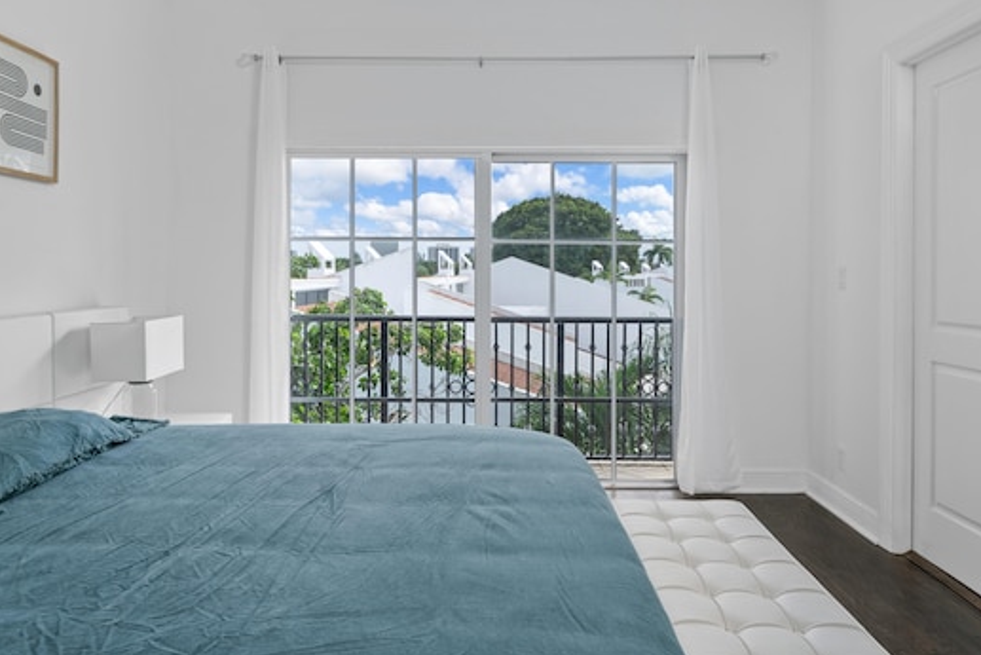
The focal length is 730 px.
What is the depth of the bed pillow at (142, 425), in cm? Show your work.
Opposite edges: (109, 419), (169, 424)
True size ≈ 21.4 cm
Apparent size = sqrt((169 - 109)^2 + (424 - 419)^2) = 60 px
Depth = focal length * true size / apparent size = 730 * 21.4 / 60 = 260.4 cm
